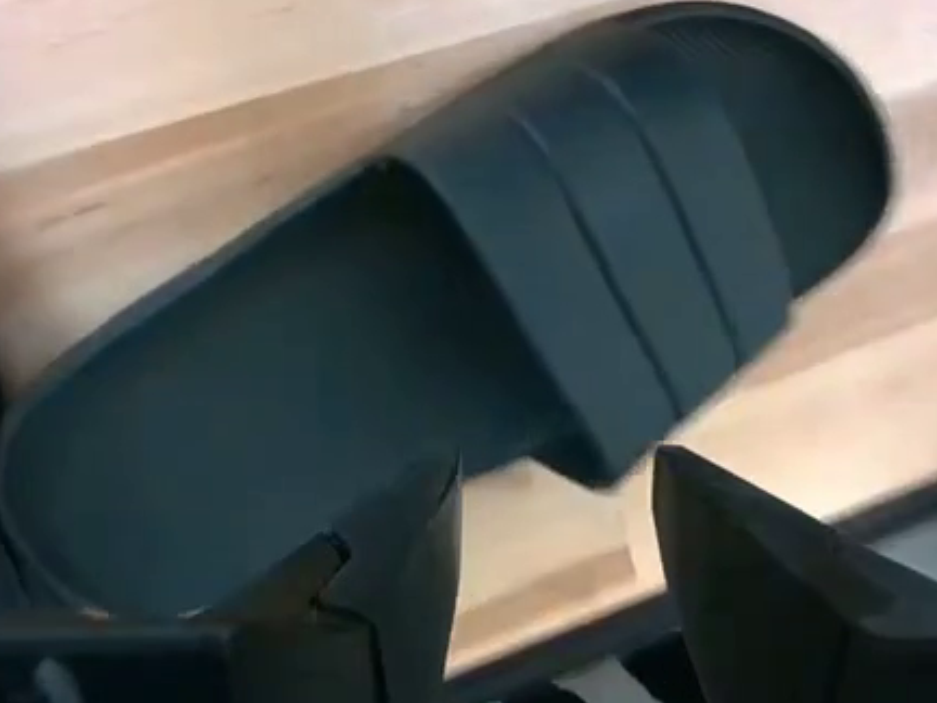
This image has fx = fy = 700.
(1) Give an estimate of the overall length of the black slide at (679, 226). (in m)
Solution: Estimated 0.28 meters.
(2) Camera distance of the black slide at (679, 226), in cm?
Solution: That's 17 centimeters.
